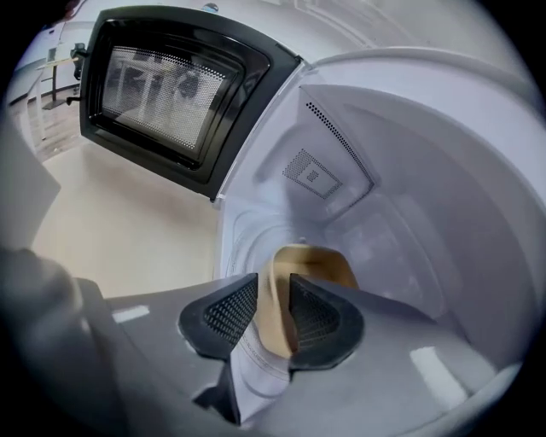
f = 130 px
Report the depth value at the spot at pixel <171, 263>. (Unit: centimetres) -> about 18.0 cm
